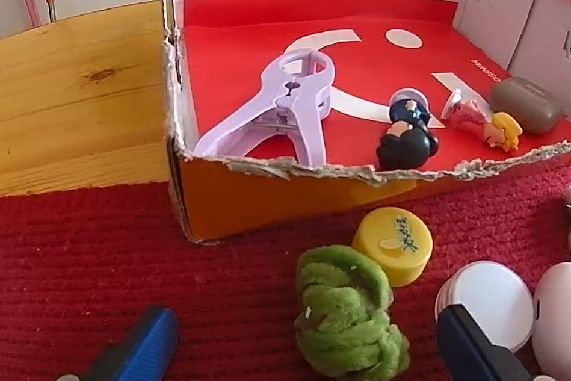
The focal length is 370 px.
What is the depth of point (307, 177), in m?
0.108
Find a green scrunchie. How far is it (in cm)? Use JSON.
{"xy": [349, 328], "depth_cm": 9.6}
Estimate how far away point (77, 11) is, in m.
0.937
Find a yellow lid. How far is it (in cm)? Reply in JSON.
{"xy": [394, 247], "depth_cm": 13.0}
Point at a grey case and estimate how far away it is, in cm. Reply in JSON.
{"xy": [526, 105], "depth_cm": 19.9}
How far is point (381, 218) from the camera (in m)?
0.138
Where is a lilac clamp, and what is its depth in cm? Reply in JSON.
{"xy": [289, 111], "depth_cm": 15.9}
